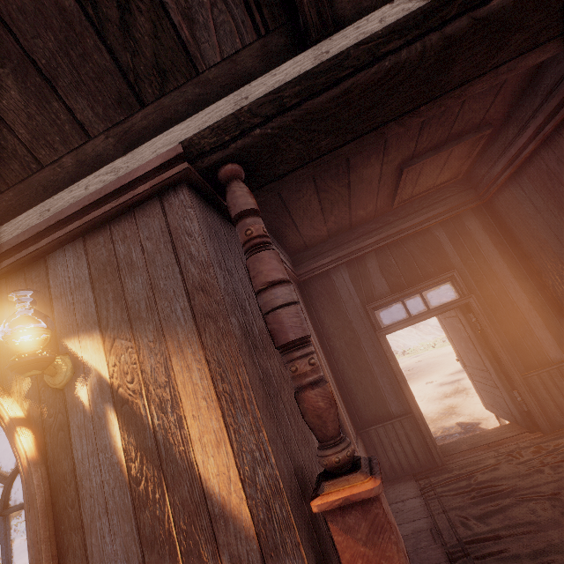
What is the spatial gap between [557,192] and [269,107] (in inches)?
164

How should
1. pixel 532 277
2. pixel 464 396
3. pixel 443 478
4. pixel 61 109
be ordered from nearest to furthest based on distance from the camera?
pixel 61 109 < pixel 443 478 < pixel 532 277 < pixel 464 396

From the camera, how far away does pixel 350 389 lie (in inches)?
203

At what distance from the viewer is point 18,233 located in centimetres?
219

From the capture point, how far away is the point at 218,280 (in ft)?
5.93

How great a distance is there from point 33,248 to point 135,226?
83 cm

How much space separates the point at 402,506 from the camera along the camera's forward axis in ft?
12.9

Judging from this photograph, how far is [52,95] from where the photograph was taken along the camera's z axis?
2.05 meters

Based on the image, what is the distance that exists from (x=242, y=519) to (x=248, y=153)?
2260 mm

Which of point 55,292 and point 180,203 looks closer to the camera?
point 180,203

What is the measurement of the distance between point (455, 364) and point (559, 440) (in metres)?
13.4

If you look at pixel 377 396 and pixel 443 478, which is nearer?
pixel 443 478

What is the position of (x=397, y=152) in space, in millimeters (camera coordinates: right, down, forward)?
(1520, -1706, 3727)

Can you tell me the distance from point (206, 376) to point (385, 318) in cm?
3754

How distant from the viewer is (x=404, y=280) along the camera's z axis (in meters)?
5.30

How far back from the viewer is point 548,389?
4422 millimetres

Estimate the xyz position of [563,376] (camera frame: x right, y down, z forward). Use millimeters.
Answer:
(4395, 1479, 4402)

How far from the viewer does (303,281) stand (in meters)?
5.77

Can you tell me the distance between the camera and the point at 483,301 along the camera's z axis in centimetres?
491

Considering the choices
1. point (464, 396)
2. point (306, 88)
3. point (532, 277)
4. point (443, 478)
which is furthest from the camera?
point (464, 396)

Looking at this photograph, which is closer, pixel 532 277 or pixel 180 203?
pixel 180 203

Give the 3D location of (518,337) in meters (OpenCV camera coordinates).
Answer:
(3.93, 0.93, 4.68)

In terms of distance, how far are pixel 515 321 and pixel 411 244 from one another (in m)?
2.10
